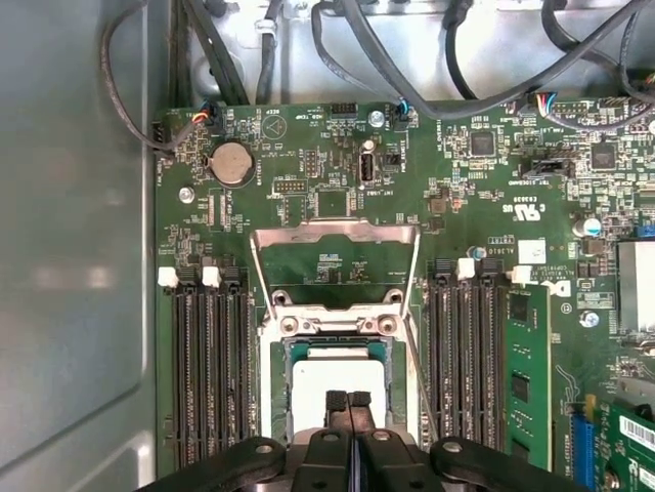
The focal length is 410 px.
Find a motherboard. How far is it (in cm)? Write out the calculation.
Location: (335, 240)
Endpoints: (157, 296), (646, 296)
Size in the image = 646 - 157 = 489 px
True size ≈ 22.8 cm
Depth = focal length * true size / size in the image = 410 * 22.8 / 489 = 19.1 cm
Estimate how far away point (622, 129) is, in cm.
19.5
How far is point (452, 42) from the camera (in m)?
0.204
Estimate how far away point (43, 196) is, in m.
0.130
